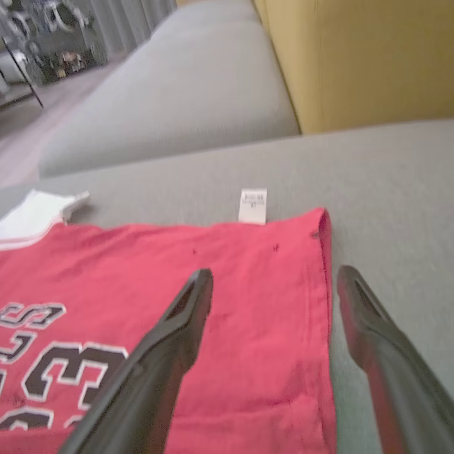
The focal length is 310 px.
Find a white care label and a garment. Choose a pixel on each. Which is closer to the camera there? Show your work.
White care label: at (254, 196), depth ≈ 30.2 cm
Garment: at (38, 301), depth ≈ 26.9 cm
Depths: 26.9 < 30.2
Closer to the camera: garment
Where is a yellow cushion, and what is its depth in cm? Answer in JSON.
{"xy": [383, 58], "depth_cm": 47.9}
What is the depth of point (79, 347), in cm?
23.1
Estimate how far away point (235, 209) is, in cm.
32.3
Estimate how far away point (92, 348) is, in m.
0.230
